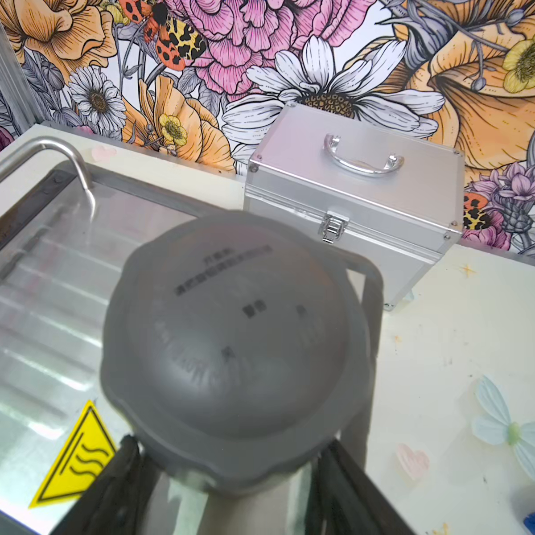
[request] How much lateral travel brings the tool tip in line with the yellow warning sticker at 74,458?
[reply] left: 5.6 cm
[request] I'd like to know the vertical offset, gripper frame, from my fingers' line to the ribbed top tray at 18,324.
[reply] up: 1.3 cm
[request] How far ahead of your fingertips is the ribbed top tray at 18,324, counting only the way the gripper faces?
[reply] 4.6 cm
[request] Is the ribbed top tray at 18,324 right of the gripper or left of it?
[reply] left
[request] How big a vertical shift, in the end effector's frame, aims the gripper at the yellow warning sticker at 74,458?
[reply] down: 1.1 cm
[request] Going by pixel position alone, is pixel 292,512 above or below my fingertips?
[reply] below
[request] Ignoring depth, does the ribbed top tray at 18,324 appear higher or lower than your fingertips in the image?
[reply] higher
